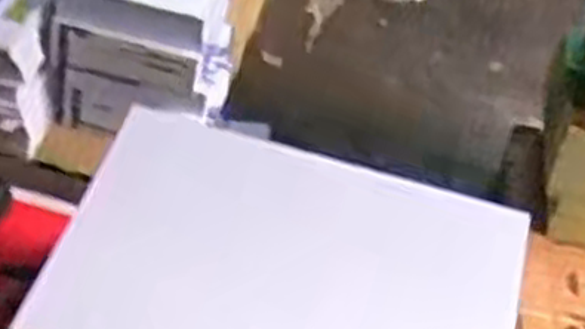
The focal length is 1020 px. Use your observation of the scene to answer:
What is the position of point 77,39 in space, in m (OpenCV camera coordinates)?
(-0.337, -0.196, 1.564)

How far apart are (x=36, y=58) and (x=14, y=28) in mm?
61

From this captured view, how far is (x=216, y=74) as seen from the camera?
1.605 m

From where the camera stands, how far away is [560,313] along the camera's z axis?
1507mm

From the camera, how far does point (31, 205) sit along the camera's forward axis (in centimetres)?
66.1

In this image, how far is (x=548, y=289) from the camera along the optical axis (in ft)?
5.053

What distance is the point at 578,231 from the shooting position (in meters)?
1.584

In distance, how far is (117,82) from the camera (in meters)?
1.624

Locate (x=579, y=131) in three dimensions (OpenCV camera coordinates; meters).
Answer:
(0.395, -0.048, 1.467)

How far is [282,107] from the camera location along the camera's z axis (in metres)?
2.087

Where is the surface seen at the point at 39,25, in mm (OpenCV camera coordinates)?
(-398, -217, 1559)

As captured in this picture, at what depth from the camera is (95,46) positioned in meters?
1.570

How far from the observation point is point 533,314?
4.928ft
